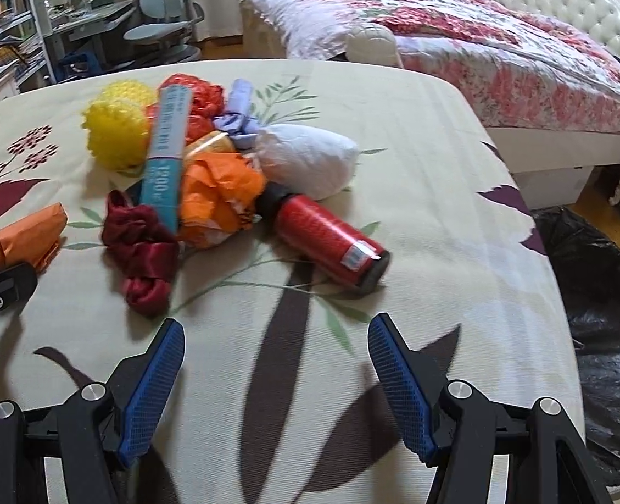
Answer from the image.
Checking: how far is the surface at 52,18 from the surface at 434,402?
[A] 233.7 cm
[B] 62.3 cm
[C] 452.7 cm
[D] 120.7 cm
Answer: A
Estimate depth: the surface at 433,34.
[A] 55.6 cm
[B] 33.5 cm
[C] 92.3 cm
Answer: A
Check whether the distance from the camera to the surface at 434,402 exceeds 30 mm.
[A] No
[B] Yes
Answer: B
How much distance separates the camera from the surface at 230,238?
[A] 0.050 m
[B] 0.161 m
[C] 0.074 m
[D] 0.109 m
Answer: B
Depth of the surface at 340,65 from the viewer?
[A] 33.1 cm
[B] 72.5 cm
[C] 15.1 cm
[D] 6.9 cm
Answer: A
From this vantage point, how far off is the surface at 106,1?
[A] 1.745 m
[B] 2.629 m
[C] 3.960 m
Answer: A
